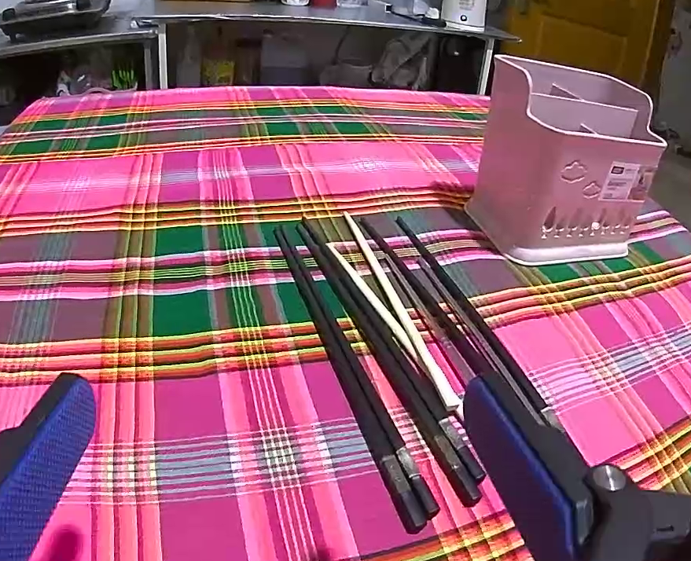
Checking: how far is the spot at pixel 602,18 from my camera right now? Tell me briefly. Roughly 1.51 m.
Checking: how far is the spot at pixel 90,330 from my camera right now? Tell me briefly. Roughly 0.25 m.
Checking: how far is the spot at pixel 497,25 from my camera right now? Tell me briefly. Roughly 1.38 m.
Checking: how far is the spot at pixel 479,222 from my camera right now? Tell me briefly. Roughly 0.40 m.
